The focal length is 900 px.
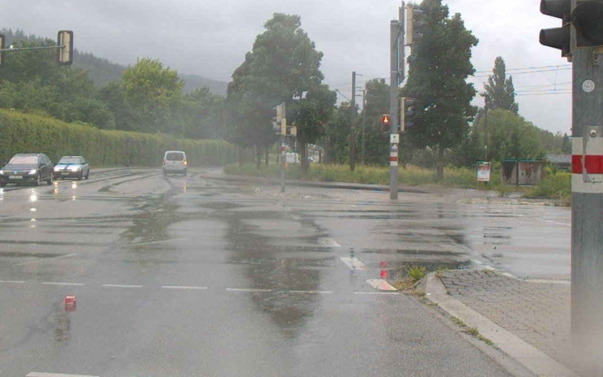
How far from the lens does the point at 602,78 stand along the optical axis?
130ft

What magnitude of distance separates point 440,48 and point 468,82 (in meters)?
2.17

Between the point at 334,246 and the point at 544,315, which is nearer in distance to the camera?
the point at 544,315

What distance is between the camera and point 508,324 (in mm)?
8163

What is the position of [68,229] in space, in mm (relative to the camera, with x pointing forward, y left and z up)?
(16899, 4438, -759)

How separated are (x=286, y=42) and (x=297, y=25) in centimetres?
213

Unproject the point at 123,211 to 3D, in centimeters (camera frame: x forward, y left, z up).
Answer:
(2179, 438, -55)

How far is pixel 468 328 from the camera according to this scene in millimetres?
8023

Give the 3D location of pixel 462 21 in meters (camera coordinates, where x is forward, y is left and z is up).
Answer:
(44.57, -7.90, 7.83)

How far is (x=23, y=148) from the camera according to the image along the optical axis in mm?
61071

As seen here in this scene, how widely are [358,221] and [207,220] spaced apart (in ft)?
11.0

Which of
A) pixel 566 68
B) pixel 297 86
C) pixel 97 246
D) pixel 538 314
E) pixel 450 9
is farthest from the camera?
pixel 297 86

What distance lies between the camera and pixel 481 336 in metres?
7.68

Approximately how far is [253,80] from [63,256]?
4077cm

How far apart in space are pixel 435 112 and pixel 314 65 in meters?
10.1

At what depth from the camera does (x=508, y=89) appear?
7953 mm

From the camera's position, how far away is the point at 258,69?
174ft

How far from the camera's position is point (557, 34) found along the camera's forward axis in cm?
802

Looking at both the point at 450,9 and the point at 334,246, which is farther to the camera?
the point at 450,9

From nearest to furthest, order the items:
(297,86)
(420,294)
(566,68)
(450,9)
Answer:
(566,68) → (420,294) → (450,9) → (297,86)

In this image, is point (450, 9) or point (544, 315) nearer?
point (544, 315)

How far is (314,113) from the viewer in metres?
52.2

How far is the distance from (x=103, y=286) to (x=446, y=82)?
3783cm
